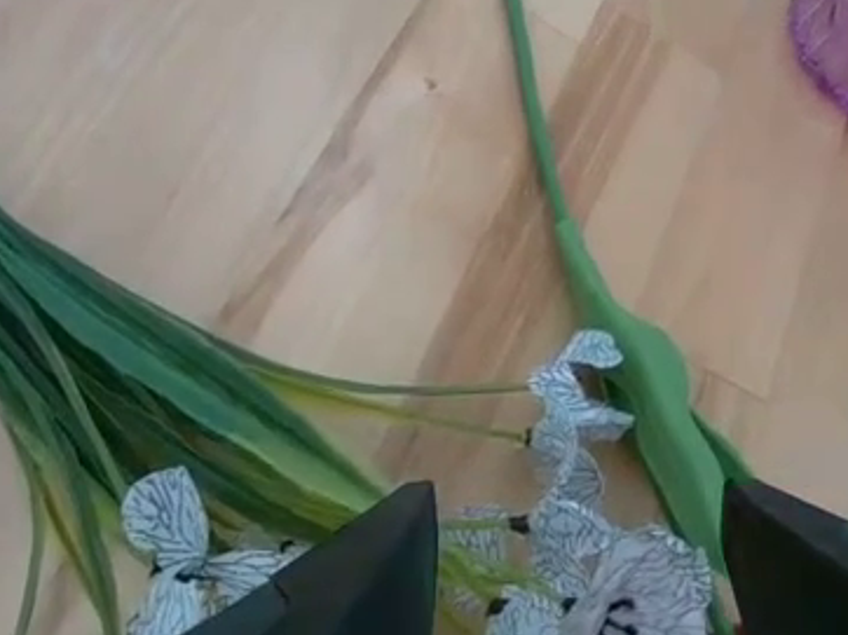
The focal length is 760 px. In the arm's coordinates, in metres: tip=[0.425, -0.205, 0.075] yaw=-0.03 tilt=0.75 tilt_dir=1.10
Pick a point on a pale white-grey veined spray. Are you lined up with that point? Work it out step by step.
Pale white-grey veined spray: at (605, 629)
Where the gripper would land if lowered straight down: (438, 563)
Error right in the image ≈ 0.028 m
Error up in the image ≈ -0.014 m
Image right, in the arm's axes = (cos(yaw), sin(yaw)) = (cos(-0.03), sin(-0.03)) = (1.000, -0.030)
Image up, in the arm's axes = (-sin(yaw), cos(yaw)) = (0.030, 1.000)
Move = error right * image right + error up * image up = 0.028 * (1.000, -0.030) + (-0.014) * (0.030, 1.000) = (0.028, -0.015) m
Goal = tip + move = (0.425, -0.205) + (0.028, -0.015) = (0.453, -0.220) m
Distance to move = sqrt(0.028^2 + (-0.015)^2) = 0.032 m
Lined up (within 0.02 m)? 0.032 >= 0.02, so no
